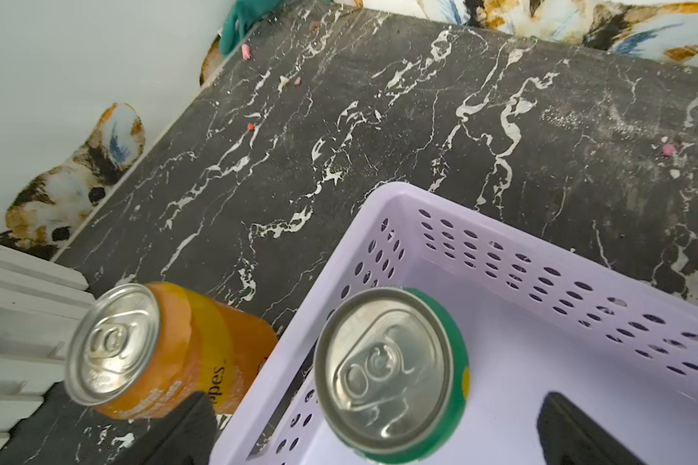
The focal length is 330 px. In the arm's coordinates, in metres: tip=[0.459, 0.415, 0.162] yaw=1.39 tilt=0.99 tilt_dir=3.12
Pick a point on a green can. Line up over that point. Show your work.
Green can: pixel (392, 360)
Spot straight below the gripper: (395, 410)
Error right in the picture ≈ -0.001 m
Error up in the picture ≈ 0.015 m
Picture right, in the arm's axes = (cos(yaw), sin(yaw)) = (cos(1.39), sin(1.39)) = (0.180, 0.984)
Picture up, in the arm's axes = (-sin(yaw), cos(yaw)) = (-0.984, 0.180)
Move = error right × picture right + error up × picture up = -0.001 × (0.180, 0.984) + 0.015 × (-0.984, 0.180) = (-0.015, 0.002) m
Goal = tip + move = (0.459, 0.415) + (-0.015, 0.002) = (0.444, 0.417) m
Distance to move = √((-0.015)² + 0.002²) = 0.015 m
Already lined up (within 0.02 m)? 0.015 < 0.02, so yes
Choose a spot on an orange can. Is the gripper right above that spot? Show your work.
Orange can: pixel (160, 343)
Spot straight below the gripper: (395, 410)
Error right in the picture ≈ -0.114 m
Error up in the picture ≈ 0.026 m
Picture right, in the arm's axes = (cos(yaw), sin(yaw)) = (cos(1.39), sin(1.39)) = (0.180, 0.984)
Picture up, in the arm's axes = (-sin(yaw), cos(yaw)) = (-0.984, 0.180)
Move = error right × picture right + error up × picture up = -0.114 × (0.180, 0.984) + 0.026 × (-0.984, 0.180) = (-0.046, -0.107) m
Goal = tip + move = (0.459, 0.415) + (-0.046, -0.107) = (0.413, 0.308) m
Distance to move = √((-0.046)² + (-0.107)²) = 0.116 m
Lined up (within 0.02 m)? 0.116 ≥ 0.02, so no
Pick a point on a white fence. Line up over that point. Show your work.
White fence: pixel (24, 300)
Spot straight below the gripper: (395, 410)
Error right in the picture ≈ -0.306 m
Error up in the picture ≈ 0.070 m
Picture right, in the arm's axes = (cos(yaw), sin(yaw)) = (cos(1.39), sin(1.39)) = (0.180, 0.984)
Picture up, in the arm's axes = (-sin(yaw), cos(yaw)) = (-0.984, 0.180)
Move = error right × picture right + error up × picture up = -0.306 × (0.180, 0.984) + 0.070 × (-0.984, 0.180) = (-0.124, -0.289) m
Goal = tip + move = (0.459, 0.415) + (-0.124, -0.289) = (0.335, 0.126) m
Distance to move = √((-0.124)² + (-0.289)²) = 0.314 m
Already lined up (within 0.02 m)? 0.314 ≥ 0.02, so no
